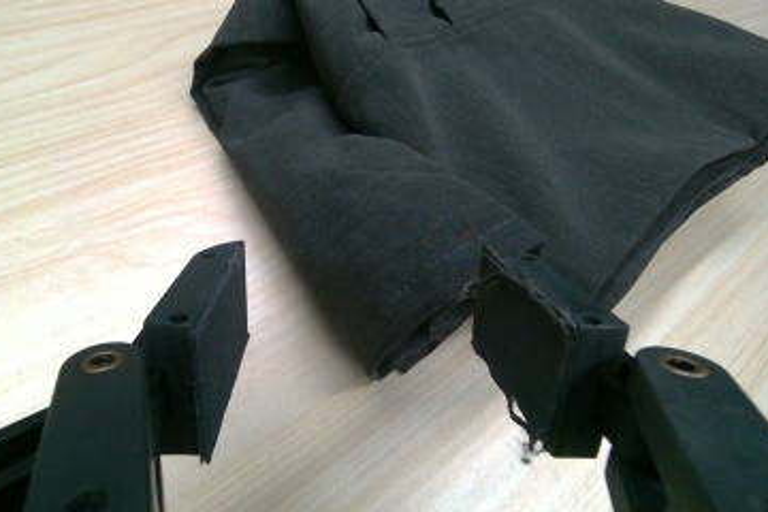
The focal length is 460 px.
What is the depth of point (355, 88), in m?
0.188
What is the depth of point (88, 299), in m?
0.161
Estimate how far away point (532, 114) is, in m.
0.194
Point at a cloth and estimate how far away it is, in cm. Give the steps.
Pixel: (438, 126)
Edge pixels: (248, 188), (724, 188)
Size in the image = 724 - 248 = 476 px
Actual size ≈ 18.6 cm
Distance = focal length · actual size / size in the image = 460 · 18.6 / 476 = 18.0 cm
